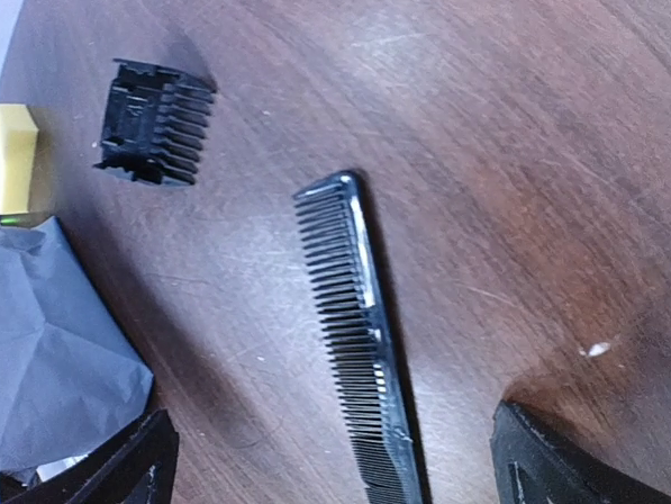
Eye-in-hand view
Input: With x increasing toward the image's left edge, which of the comb at column 331, row 217 or the small black attachment at column 159, row 105 has the smaller x?
Output: the comb
Input: Suppose the comb at column 331, row 217 got nudged directly toward the small black attachment at column 159, row 105. Would it move to the left or right in the image?
Output: left
Input: Which is safer from a crop that removes the bottom part of the photo, the comb at column 331, row 217 or the small black attachment at column 159, row 105?
Output: the small black attachment
Input: Which of the comb at column 331, row 217 or the small black attachment at column 159, row 105 leaves more empty space between itself and the bottom of the image?
Output: the small black attachment
